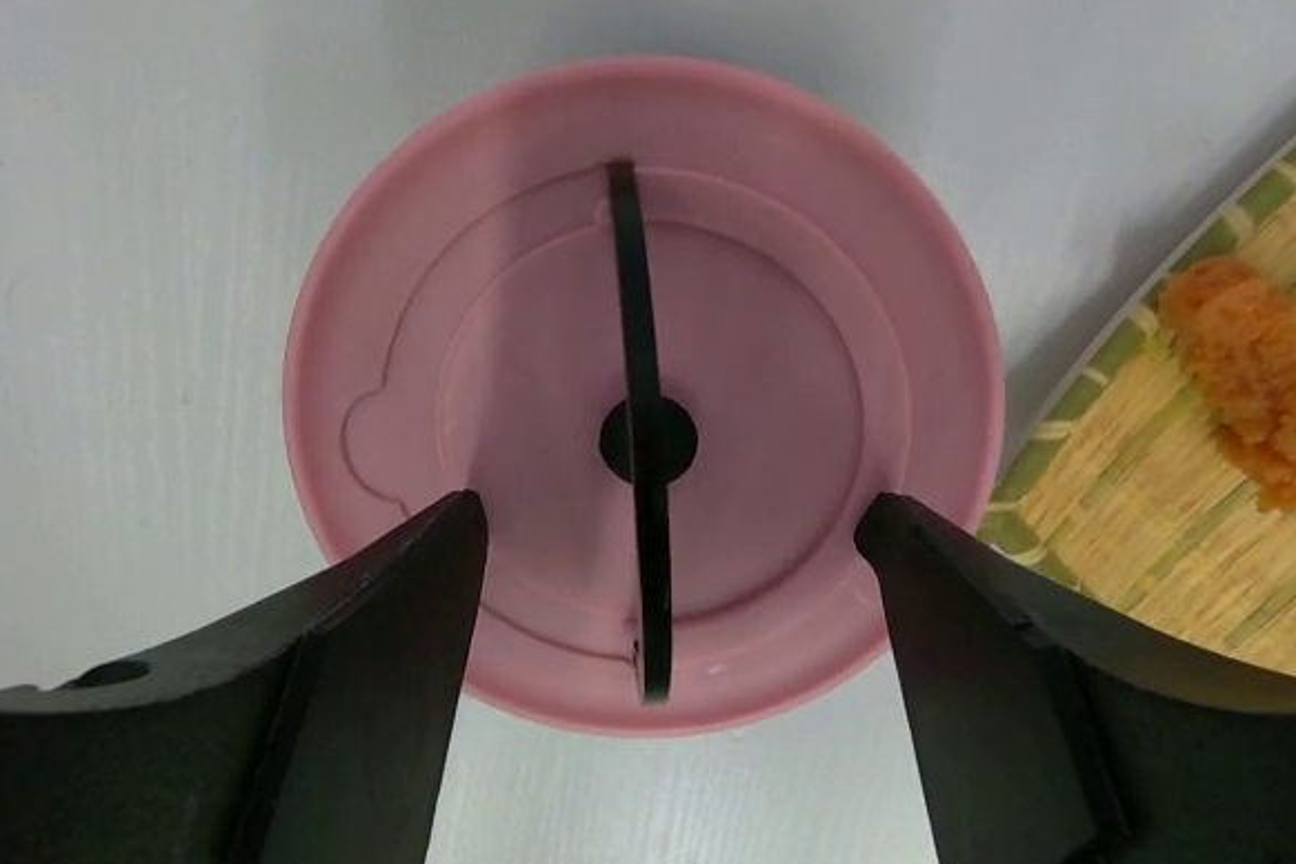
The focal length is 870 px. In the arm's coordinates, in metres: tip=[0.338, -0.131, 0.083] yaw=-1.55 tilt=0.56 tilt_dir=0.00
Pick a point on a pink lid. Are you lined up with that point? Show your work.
Pink lid: at (492, 378)
Going straight down, the gripper lands at: (683, 493)
Gap right in the picture ~ -0.034 m
Gap up in the picture ~ 0.022 m
Picture right, in the arm's axes = (cos(yaw), sin(yaw)) = (cos(-1.55), sin(-1.55)) = (0.021, -1.000)
Picture up, in the arm's axes = (-sin(yaw), cos(yaw)) = (1.000, 0.021)
Move = gap right * picture right + gap up * picture up = -0.034 * (0.021, -1.000) + 0.022 * (1.000, 0.021) = (0.021, 0.034) m
Target = tip + move = (0.338, -0.131) + (0.021, 0.034) = (0.359, -0.097) m
Length of the move = sqrt(0.021**2 + 0.034**2) = 0.040 m
Lined up (within 0.02 m)? 0.040 >= 0.02, so no
